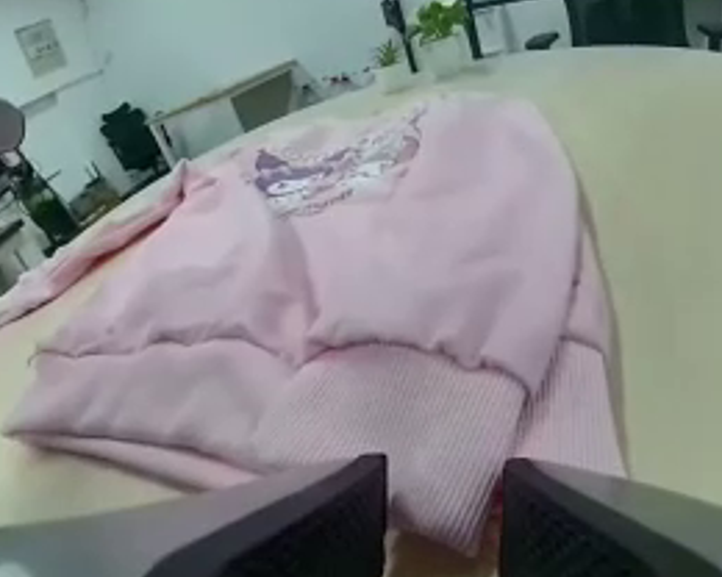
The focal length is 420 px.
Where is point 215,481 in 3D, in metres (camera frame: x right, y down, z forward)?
(-0.054, 0.069, 0.146)

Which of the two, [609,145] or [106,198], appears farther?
[106,198]

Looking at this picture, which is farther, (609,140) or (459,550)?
(609,140)

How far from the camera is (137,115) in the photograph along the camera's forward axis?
438.3 cm

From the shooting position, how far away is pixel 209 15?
3404 millimetres

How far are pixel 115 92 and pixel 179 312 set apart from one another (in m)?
5.572

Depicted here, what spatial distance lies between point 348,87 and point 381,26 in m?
0.540

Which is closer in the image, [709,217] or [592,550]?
[592,550]

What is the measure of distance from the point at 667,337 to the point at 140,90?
5.366m

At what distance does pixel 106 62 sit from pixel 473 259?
18.500 ft

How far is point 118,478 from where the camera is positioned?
0.553 feet

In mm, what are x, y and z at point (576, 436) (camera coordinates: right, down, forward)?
(58, 43, 104)

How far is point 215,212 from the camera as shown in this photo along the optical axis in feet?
1.287

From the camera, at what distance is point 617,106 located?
32.5 cm

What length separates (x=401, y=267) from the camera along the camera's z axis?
177 mm

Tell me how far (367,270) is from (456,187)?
3.23 inches

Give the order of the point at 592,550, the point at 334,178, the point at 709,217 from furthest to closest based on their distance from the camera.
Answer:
the point at 334,178 > the point at 709,217 > the point at 592,550

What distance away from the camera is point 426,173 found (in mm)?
249

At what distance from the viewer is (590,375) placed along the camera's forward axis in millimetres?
114

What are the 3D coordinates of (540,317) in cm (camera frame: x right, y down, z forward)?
(5.8, 1.0, 13.0)

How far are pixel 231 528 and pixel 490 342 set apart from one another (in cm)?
8.7

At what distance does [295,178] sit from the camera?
1.374ft

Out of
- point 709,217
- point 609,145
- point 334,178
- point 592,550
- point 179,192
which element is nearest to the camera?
point 592,550
